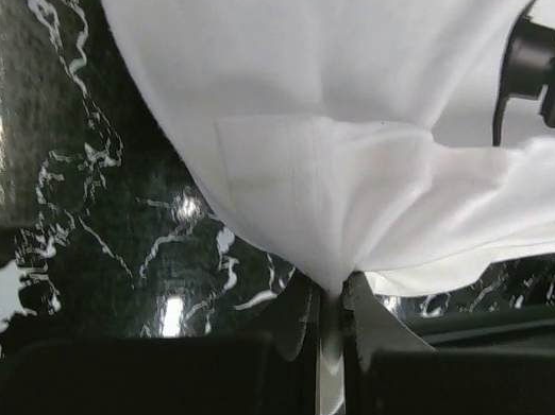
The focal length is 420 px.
### How far forward until the jaws are level with the white cloth near [320, 88] (centimetres)? Reply in plain English.
About 8.7 centimetres, forward only.

